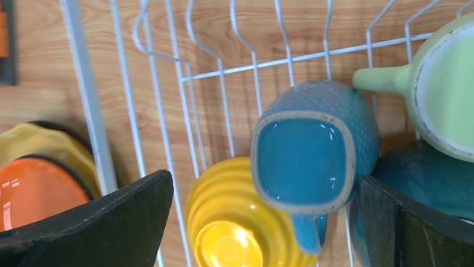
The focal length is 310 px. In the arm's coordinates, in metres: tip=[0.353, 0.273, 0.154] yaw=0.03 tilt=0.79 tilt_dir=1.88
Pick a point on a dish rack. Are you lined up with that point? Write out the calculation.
Dish rack: pixel (223, 64)
Where the gripper would land if lowered vertically: (264, 177)
Error right in the picture ~ -0.083 m
Error up in the picture ~ 0.073 m
Picture right, in the arm's axes = (cos(yaw), sin(yaw)) = (cos(0.03), sin(0.03)) = (1.000, 0.030)
Picture up, in the arm's axes = (-sin(yaw), cos(yaw)) = (-0.030, 1.000)
Move = error right * picture right + error up * picture up = -0.083 * (1.000, 0.030) + 0.073 * (-0.030, 1.000) = (-0.085, 0.071) m
Target = tip + move = (0.353, 0.273) + (-0.085, 0.071) = (0.268, 0.344) m
Distance to move = sqrt((-0.085)**2 + 0.071**2) = 0.111 m
Lined up (within 0.02 m)? 0.111 >= 0.02, so no
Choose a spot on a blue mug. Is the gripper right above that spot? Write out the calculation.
Blue mug: pixel (315, 134)
Where the gripper would land if lowered vertically: (264, 177)
Error right in the picture ~ 0.025 m
Error up in the picture ~ 0.021 m
Picture right, in the arm's axes = (cos(yaw), sin(yaw)) = (cos(0.03), sin(0.03)) = (1.000, 0.030)
Picture up, in the arm's axes = (-sin(yaw), cos(yaw)) = (-0.030, 1.000)
Move = error right * picture right + error up * picture up = 0.025 * (1.000, 0.030) + 0.021 * (-0.030, 1.000) = (0.024, 0.022) m
Target = tip + move = (0.353, 0.273) + (0.024, 0.022) = (0.377, 0.295) m
Distance to move = sqrt(0.024**2 + 0.022**2) = 0.033 m
Lined up (within 0.02 m)? 0.033 >= 0.02, so no
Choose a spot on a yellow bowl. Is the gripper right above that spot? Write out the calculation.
Yellow bowl: pixel (251, 259)
Where the gripper would land if lowered vertically: (264, 177)
Error right in the picture ~ -0.031 m
Error up in the picture ~ -0.076 m
Picture right, in the arm's axes = (cos(yaw), sin(yaw)) = (cos(0.03), sin(0.03)) = (1.000, 0.030)
Picture up, in the arm's axes = (-sin(yaw), cos(yaw)) = (-0.030, 1.000)
Move = error right * picture right + error up * picture up = -0.031 * (1.000, 0.030) + (-0.076) * (-0.030, 1.000) = (-0.029, -0.077) m
Target = tip + move = (0.353, 0.273) + (-0.029, -0.077) = (0.324, 0.196) m
Distance to move = sqrt((-0.029)**2 + (-0.077)**2) = 0.082 m
Lined up (within 0.02 m)? 0.082 >= 0.02, so no
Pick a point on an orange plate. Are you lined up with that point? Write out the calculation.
Orange plate: pixel (33, 191)
Where the gripper would land if lowered vertically: (264, 177)
Error right in the picture ~ -0.287 m
Error up in the picture ~ -0.052 m
Picture right, in the arm's axes = (cos(yaw), sin(yaw)) = (cos(0.03), sin(0.03)) = (1.000, 0.030)
Picture up, in the arm's axes = (-sin(yaw), cos(yaw)) = (-0.030, 1.000)
Move = error right * picture right + error up * picture up = -0.287 * (1.000, 0.030) + (-0.052) * (-0.030, 1.000) = (-0.285, -0.061) m
Target = tip + move = (0.353, 0.273) + (-0.285, -0.061) = (0.068, 0.212) m
Distance to move = sqrt((-0.285)**2 + (-0.061)**2) = 0.291 m
Lined up (within 0.02 m)? 0.291 >= 0.02, so no
